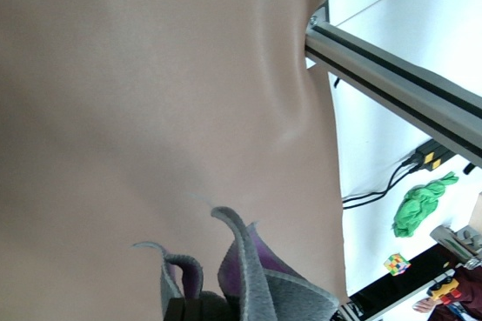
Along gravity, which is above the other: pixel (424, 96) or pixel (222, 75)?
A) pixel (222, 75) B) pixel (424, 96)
B
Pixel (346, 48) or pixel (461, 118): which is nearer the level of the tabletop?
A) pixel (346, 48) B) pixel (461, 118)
A
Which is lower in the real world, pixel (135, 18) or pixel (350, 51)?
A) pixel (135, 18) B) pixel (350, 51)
A
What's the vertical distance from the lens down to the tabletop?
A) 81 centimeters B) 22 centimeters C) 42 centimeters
C
